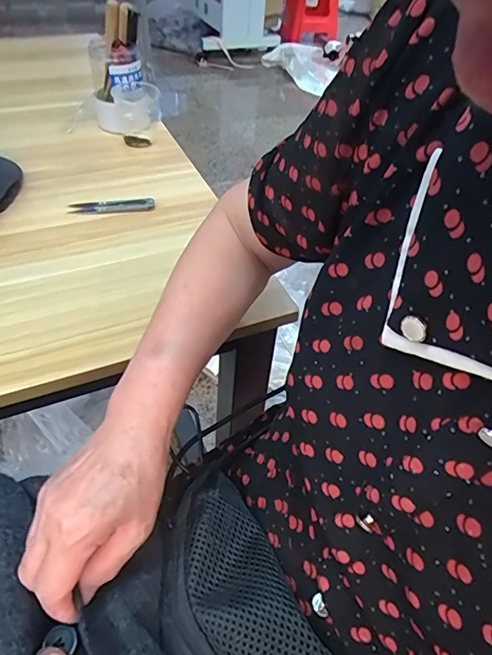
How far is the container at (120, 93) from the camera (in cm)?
71.1
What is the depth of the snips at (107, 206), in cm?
57.7
